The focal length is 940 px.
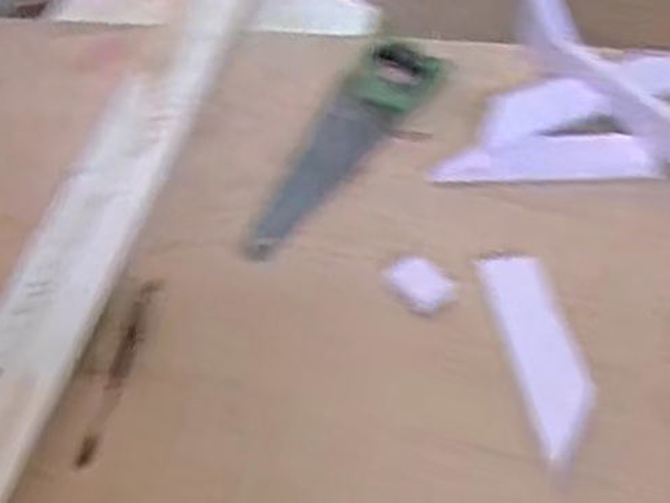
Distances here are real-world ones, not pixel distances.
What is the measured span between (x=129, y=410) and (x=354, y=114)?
0.510 m

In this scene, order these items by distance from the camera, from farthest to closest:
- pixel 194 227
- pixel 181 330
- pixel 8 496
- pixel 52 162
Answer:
pixel 52 162 → pixel 194 227 → pixel 181 330 → pixel 8 496

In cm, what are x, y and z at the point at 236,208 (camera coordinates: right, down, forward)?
(-11.5, -5.0, 109.8)

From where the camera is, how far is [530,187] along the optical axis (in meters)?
1.101

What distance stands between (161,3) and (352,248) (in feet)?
2.686

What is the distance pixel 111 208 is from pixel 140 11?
2.231 feet

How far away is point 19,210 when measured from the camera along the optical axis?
1330 millimetres

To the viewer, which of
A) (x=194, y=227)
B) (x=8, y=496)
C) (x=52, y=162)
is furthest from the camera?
(x=52, y=162)

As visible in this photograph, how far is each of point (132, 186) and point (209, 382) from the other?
309mm

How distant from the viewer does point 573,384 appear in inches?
34.95

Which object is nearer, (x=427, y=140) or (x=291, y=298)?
(x=291, y=298)

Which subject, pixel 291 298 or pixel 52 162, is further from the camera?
pixel 52 162

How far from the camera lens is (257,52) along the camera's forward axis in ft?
4.349

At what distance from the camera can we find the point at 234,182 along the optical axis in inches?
44.58

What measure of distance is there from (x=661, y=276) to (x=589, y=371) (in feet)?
0.507

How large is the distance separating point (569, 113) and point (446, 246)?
0.957 ft

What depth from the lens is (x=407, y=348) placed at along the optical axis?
949mm

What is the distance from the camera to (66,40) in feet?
4.404

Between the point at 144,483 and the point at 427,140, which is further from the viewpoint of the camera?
the point at 427,140

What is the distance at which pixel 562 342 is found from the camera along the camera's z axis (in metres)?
0.923

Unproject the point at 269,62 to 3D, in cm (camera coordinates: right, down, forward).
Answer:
(-9.1, -26.3, 130.9)

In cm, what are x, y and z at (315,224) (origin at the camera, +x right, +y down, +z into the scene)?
(-2.3, -3.1, 108.0)

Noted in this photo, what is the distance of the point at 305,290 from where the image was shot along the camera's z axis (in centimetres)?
101.1
